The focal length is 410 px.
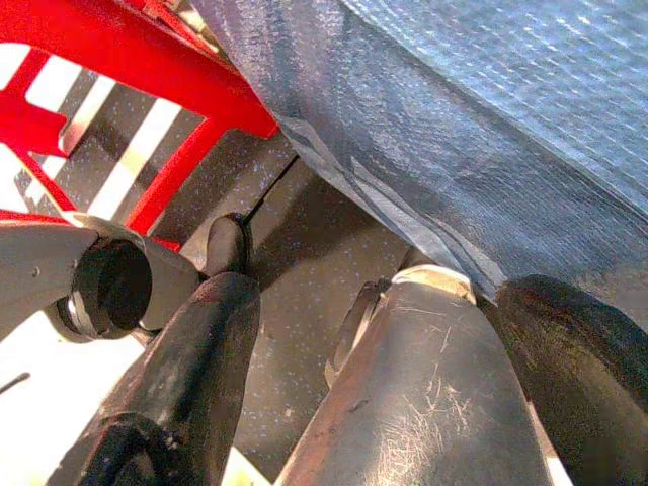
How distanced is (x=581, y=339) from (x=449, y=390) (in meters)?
0.06

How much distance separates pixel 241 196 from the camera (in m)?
0.69

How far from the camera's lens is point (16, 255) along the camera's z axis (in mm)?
268

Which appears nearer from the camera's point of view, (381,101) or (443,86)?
(443,86)

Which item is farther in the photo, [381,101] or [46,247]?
[46,247]

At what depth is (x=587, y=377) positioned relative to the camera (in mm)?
70

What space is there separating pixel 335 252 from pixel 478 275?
15.01 inches

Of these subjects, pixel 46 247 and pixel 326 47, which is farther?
pixel 46 247

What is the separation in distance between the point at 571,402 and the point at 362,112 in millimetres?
134

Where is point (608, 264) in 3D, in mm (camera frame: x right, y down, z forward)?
(95, 8, 134)

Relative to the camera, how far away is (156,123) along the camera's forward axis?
28.65 inches

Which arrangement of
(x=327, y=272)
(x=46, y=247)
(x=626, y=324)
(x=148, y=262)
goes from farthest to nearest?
(x=327, y=272) > (x=148, y=262) > (x=46, y=247) > (x=626, y=324)

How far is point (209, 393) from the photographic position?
6.5cm

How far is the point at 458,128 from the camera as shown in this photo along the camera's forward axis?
132mm

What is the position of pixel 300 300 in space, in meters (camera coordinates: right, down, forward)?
(-0.036, 0.098, 0.669)

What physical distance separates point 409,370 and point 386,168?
0.347 ft

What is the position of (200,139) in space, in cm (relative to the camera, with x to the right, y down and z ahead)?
(-16.8, -14.0, 56.6)

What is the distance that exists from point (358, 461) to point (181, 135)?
0.70m

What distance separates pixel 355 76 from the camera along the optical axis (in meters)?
0.15

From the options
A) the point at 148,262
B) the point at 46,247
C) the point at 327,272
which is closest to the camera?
the point at 46,247

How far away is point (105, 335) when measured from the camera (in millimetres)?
334

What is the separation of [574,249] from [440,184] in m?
0.06

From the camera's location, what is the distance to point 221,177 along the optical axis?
0.70 m
